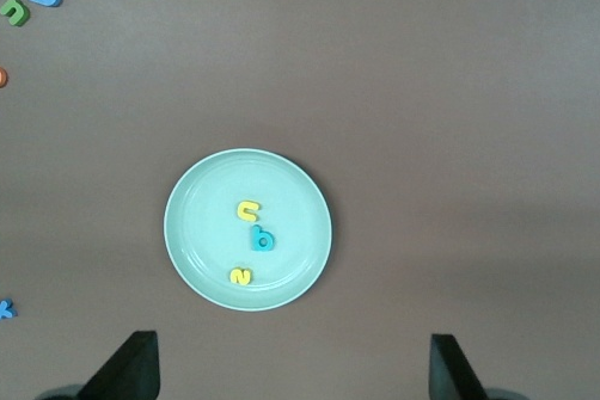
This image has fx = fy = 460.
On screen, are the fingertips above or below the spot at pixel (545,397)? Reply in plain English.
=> In the photo, the fingertips are above the spot at pixel (545,397).
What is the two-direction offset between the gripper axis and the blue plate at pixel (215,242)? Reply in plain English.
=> The gripper should go 12.5 centimeters to the left and 6.9 centimeters down.
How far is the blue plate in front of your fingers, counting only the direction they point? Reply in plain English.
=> 40.1 centimeters ahead.
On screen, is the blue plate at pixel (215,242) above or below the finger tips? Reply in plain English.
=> The blue plate at pixel (215,242) appears above the finger tips in the photo.
